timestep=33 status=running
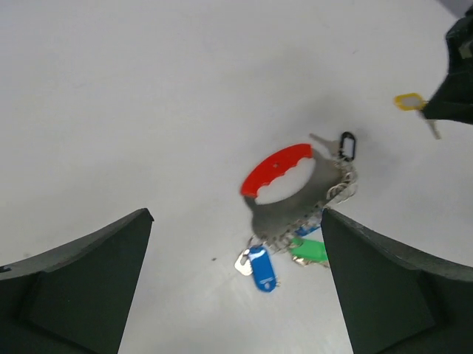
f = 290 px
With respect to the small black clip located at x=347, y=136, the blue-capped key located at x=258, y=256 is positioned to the left in the frame.
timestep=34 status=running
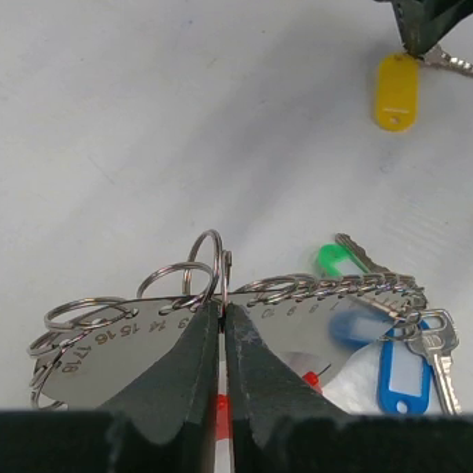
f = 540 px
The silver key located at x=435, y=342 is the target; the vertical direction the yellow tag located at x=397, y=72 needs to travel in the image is down.
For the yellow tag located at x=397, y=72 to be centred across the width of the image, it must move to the left.
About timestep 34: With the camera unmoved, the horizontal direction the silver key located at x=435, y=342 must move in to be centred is left.
